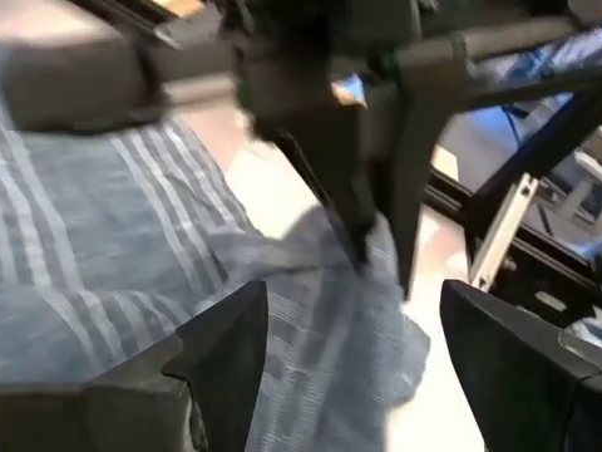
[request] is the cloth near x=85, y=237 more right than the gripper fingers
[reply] no
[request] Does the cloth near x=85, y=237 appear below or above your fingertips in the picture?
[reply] above
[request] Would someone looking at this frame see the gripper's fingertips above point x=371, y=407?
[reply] yes
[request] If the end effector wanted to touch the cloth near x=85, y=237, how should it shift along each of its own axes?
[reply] 6.7 inches to the left, 1.7 inches down, 6.4 inches forward
